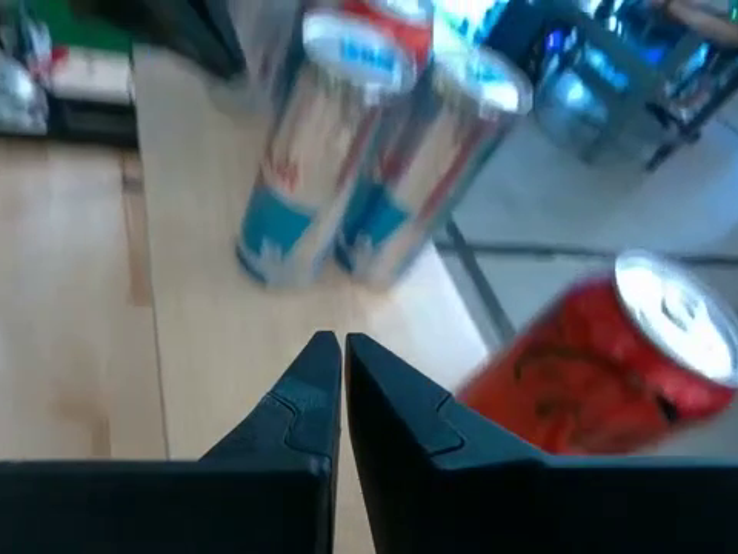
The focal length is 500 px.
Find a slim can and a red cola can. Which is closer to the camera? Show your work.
Slim can: pixel (442, 133), depth ≈ 23.7 cm
Red cola can: pixel (631, 363), depth ≈ 16.6 cm
Compare the depths: 16.6 < 23.7
Closer: red cola can
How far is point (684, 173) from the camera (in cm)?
321.9
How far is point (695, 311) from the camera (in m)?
0.18
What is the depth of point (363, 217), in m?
0.29
